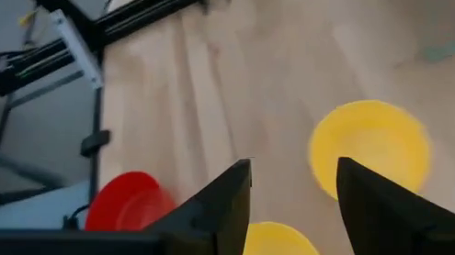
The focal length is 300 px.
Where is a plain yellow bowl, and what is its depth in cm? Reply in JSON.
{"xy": [369, 132], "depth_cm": 35.3}
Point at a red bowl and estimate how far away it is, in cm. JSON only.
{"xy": [133, 201], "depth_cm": 42.2}
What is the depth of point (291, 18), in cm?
48.2
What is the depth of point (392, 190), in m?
0.078
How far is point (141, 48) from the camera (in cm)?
57.5
